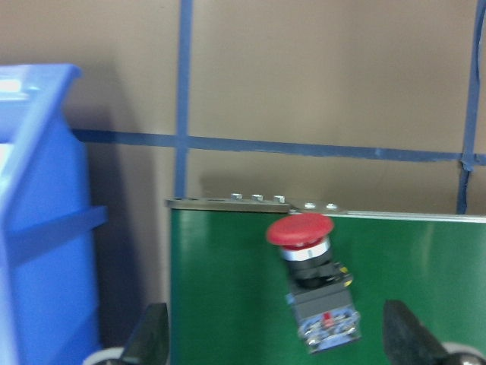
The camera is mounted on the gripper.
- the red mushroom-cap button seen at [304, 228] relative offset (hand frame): Right by 2.7 cm; up by 2.1 cm; forward by 7.1 cm
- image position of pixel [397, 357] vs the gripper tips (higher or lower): Lower
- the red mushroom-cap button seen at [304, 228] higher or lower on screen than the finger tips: Higher
